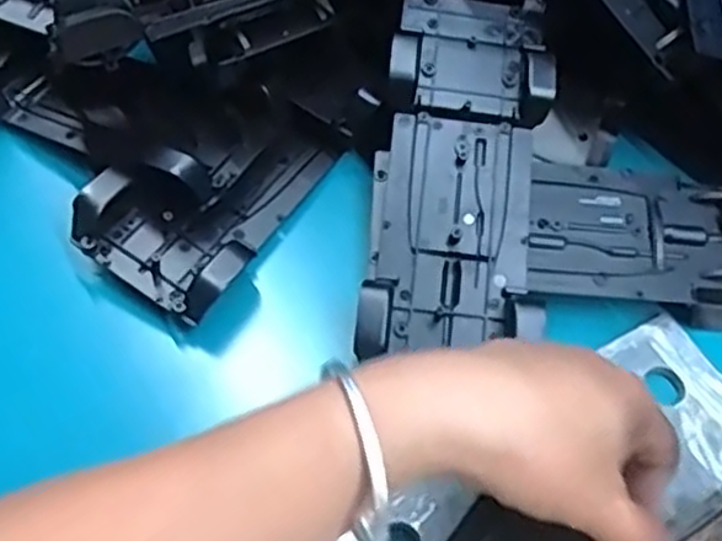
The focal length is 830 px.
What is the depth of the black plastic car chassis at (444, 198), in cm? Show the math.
Endpoints: (483, 2), (432, 348)
Real size ~ 16.3 cm
Size in pixels = sqrt((483 - 432)**2 + (348 - 2)**2) = 350 px
Distance = focal length * real size / size in pixels = 830 * 16.3 / 350 = 38.7 cm
